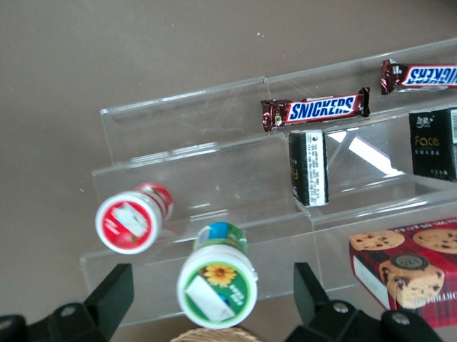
[request] Can you see the green sunflower label? True or false?
[reply] true
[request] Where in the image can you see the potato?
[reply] This image doesn't seem to have a potato in it.
